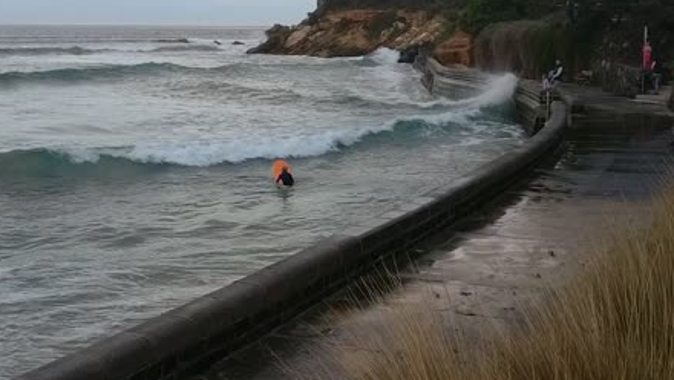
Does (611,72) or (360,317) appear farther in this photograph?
(611,72)

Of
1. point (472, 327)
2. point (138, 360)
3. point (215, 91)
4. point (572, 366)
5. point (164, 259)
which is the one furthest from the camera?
point (215, 91)

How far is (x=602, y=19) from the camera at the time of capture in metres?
37.5

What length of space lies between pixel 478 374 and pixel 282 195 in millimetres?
14412

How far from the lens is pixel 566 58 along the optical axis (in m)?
38.6

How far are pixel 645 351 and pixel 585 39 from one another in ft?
120

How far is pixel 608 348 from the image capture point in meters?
3.30

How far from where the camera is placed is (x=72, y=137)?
92.5ft

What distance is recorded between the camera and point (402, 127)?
96.1 ft

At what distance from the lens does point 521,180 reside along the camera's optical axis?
14258 millimetres

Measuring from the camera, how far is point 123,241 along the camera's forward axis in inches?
506

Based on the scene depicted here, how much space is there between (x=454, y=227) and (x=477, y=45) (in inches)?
1682

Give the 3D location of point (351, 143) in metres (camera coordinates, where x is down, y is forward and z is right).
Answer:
(-1.31, 26.22, 0.41)

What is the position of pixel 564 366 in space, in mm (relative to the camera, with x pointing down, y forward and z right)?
(594, 3170, 763)

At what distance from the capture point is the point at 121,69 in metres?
61.6

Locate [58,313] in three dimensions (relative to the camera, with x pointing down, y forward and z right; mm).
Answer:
(1186, 8921, -2673)

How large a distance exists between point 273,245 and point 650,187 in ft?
17.3

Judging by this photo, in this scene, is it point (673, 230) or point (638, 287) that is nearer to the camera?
point (638, 287)

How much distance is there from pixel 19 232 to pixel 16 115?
21.7m

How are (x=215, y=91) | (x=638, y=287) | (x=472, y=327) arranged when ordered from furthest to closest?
(x=215, y=91) → (x=472, y=327) → (x=638, y=287)

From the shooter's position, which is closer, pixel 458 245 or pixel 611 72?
pixel 458 245

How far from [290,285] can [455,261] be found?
2533mm

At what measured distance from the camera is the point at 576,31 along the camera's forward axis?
125ft
